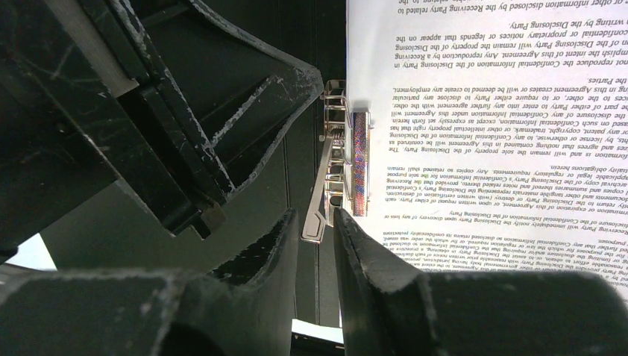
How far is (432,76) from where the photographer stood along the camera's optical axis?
168 mm

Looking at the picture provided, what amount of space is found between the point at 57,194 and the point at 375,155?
15.3 cm

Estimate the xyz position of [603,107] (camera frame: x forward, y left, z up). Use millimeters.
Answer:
(160, -146, 35)

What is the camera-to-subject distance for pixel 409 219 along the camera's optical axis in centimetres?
20.9

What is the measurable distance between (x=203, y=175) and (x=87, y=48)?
4.5cm

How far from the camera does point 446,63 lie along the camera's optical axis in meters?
0.16

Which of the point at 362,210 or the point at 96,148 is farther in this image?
the point at 362,210

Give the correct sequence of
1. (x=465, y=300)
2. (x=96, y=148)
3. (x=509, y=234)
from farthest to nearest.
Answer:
1. (x=509, y=234)
2. (x=96, y=148)
3. (x=465, y=300)

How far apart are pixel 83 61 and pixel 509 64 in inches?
6.95

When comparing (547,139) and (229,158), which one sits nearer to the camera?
(229,158)

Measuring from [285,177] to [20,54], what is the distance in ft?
0.51

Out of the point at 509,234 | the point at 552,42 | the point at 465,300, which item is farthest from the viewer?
the point at 509,234

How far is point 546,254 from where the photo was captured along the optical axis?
0.20 m

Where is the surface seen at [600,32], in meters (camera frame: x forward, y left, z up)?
(0.146, -0.133, 0.067)

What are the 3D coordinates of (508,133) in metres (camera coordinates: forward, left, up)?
(0.174, -0.107, 0.025)

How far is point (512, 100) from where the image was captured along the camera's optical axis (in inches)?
6.55

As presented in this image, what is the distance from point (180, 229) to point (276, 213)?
0.441ft

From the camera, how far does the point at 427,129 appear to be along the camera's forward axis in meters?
0.18

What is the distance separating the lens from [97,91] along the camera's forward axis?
74mm

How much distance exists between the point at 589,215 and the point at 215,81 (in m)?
0.22

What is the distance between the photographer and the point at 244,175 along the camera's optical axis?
123 millimetres

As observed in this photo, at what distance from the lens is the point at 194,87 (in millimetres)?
112

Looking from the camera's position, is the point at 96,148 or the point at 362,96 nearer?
the point at 96,148
